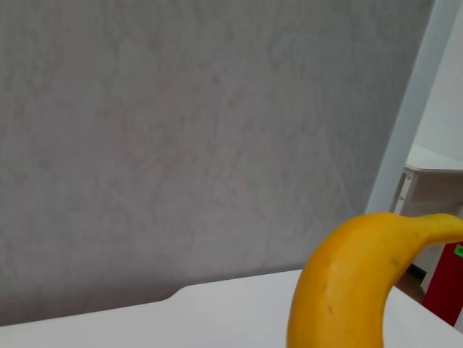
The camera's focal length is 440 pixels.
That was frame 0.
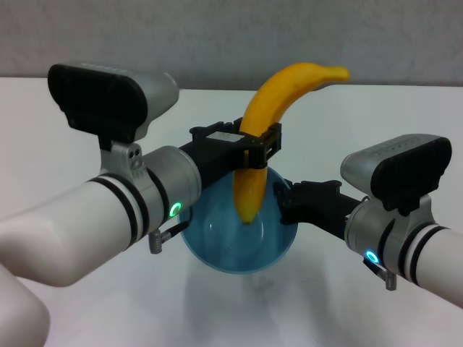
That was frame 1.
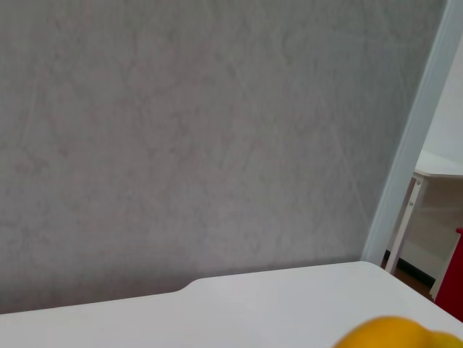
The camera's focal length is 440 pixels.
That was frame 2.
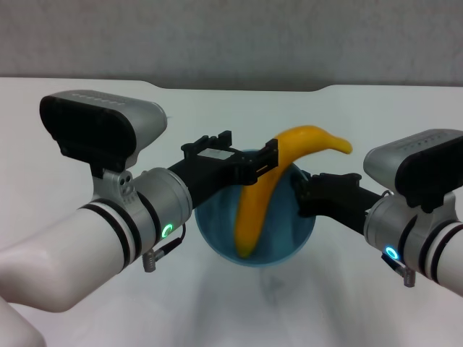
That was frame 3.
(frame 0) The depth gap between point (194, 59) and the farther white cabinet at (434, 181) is 126.9 cm.
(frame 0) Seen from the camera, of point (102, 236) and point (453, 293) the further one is point (453, 293).
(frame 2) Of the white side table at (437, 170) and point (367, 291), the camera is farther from the white side table at (437, 170).
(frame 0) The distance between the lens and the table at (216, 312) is 61.6 cm.
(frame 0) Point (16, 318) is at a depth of 55.4 cm.
